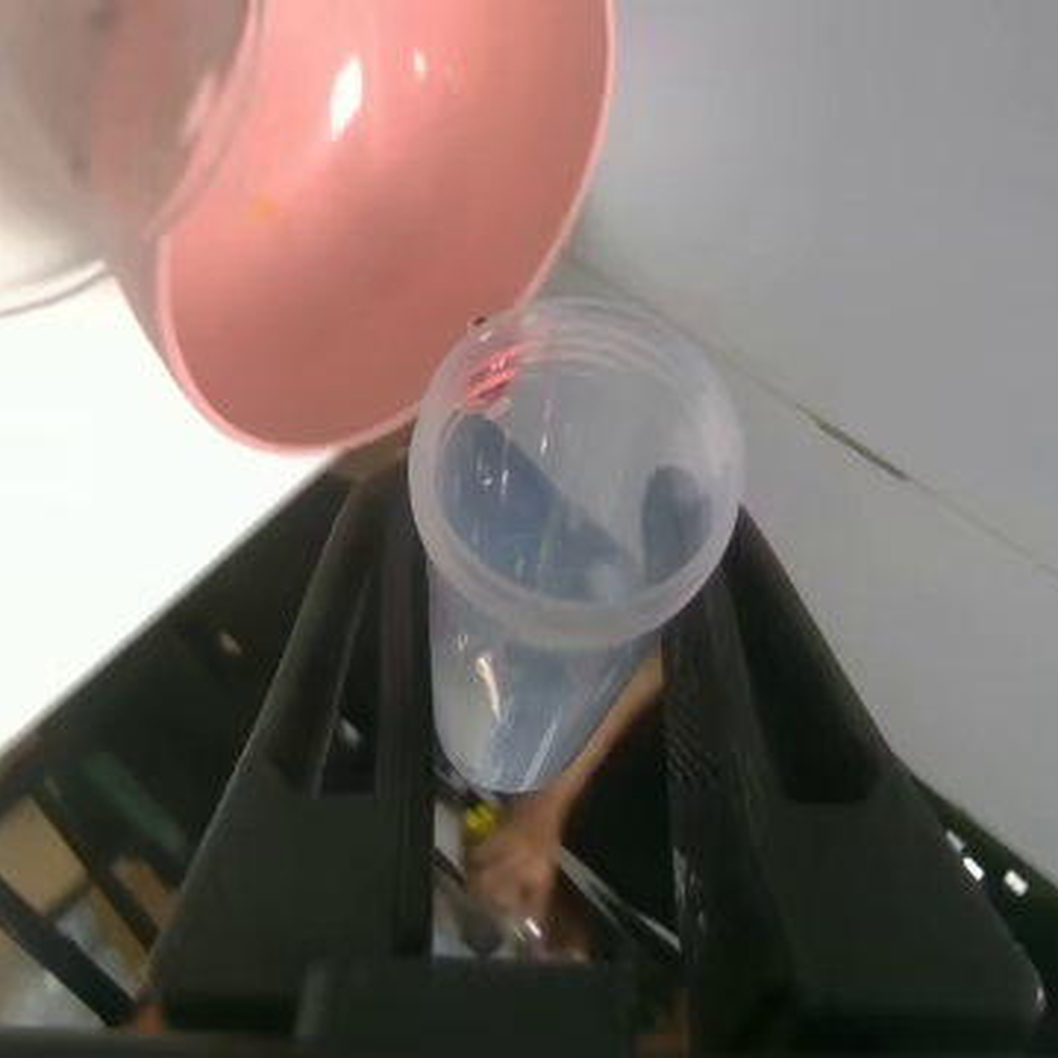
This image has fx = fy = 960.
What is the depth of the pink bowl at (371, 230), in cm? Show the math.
True size ≈ 9.8 cm
Edges: (246, 124), (539, 281)
Apparent size = √((539 − 246)² + (281 − 124)²) = 332 px
Distance from the camera = focal length × true size ÷ apparent size = 960 × 9.8 ÷ 332 = 28.3 cm
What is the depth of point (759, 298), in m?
0.39
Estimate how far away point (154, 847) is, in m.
0.83
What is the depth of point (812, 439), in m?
0.43
